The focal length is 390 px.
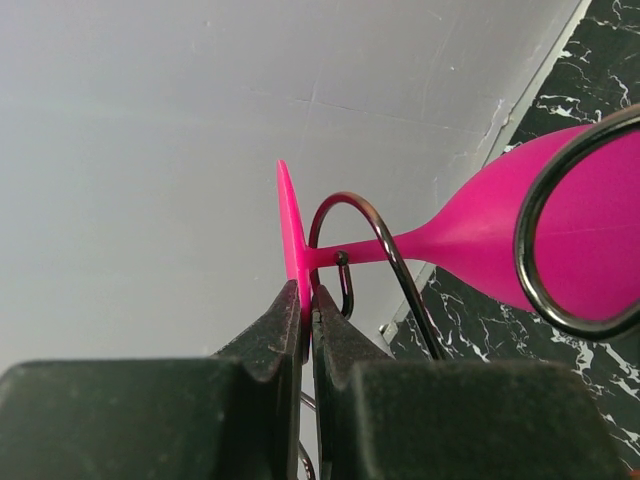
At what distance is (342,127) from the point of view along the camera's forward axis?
41.0 centimetres

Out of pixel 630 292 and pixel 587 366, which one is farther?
pixel 587 366

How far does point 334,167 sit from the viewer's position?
44.0 cm

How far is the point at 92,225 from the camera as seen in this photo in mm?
387

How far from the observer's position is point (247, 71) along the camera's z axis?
34.5cm

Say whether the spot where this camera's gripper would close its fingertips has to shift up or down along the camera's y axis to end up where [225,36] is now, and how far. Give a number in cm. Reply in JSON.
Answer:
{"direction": "up", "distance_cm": 18.9}

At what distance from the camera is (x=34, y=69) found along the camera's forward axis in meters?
0.294

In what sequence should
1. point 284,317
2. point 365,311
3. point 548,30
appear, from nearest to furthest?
point 284,317, point 548,30, point 365,311

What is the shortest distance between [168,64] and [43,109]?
10.6cm

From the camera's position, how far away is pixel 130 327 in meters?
0.487

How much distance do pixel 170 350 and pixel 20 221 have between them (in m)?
0.257

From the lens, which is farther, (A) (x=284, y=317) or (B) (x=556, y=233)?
(B) (x=556, y=233)

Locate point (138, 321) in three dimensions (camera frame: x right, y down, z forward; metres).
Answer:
(-0.216, 0.098, 0.485)

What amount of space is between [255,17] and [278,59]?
39 millimetres

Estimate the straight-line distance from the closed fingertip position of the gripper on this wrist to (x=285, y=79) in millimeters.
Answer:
271

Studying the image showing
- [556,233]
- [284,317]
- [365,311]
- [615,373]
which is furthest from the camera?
[365,311]

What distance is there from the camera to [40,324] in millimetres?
435

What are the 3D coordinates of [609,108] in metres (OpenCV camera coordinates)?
(0.272, -0.123, 0.355)

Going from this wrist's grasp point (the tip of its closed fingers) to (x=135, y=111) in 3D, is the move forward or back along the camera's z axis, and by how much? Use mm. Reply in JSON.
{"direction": "forward", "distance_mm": 187}

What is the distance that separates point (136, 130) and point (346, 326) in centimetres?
32.1

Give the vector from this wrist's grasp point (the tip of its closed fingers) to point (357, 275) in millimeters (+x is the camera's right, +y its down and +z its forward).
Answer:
(68, 29, 426)

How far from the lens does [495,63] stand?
41.3cm

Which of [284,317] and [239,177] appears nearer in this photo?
[284,317]

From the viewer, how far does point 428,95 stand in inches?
16.36

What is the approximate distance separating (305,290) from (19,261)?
15.02 inches

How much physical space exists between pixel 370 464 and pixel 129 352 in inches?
21.88

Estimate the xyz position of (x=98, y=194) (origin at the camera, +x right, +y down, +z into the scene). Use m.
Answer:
(-0.203, -0.046, 0.370)
